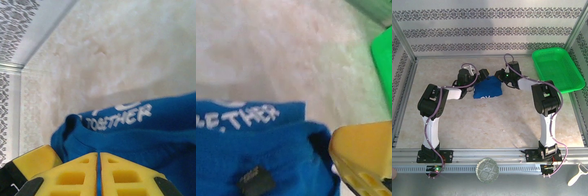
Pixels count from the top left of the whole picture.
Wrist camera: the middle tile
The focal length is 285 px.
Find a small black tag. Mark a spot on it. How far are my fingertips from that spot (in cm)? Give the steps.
Where the fingertips would meet: at (332, 177), depth ≈ 9.4 cm
Small black tag: at (256, 181), depth ≈ 13.7 cm
Ahead = object depth - fingertip depth = 13.7 - 9.4 = 4.3 cm
Right of the fingertips ≈ -3.7 cm
Down from the fingertips ≈ 1.8 cm
Total distance = √(ahead² + right² + down²) = √(4.3² + (-3.7)² + 1.8²) = 6.0 cm
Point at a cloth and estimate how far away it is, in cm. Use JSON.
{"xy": [213, 148], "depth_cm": 13.7}
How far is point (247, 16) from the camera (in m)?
0.25
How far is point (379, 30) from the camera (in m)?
0.59
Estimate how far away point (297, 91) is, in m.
0.28
